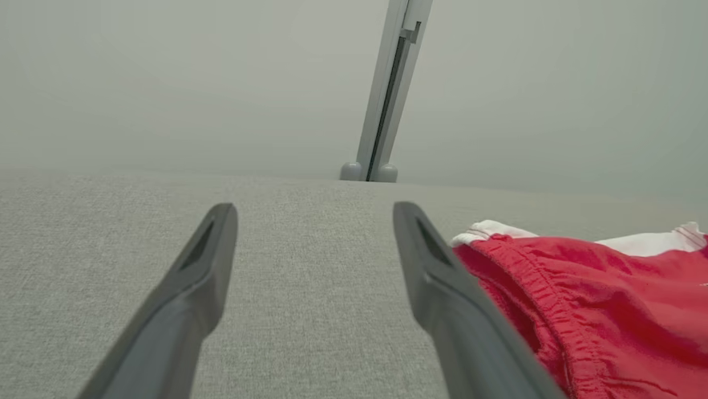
Prompt: Estimate the true distance between the grey metal post located at <392, 41> and the surface at <197, 269>. Round it. Tell me briefly.
Response: ~65 cm

Prompt: How far is the grey metal post located at <392, 41> beyond the surface at <197, 269> as seen from the camera? Round it. Answer in a sentence.
Response: The grey metal post located at <392, 41> is farther by 58 cm.

Prompt: Depth to the surface at <292, 128>, please. Round it. Tell me briefly.
Response: Approximately 71 cm.

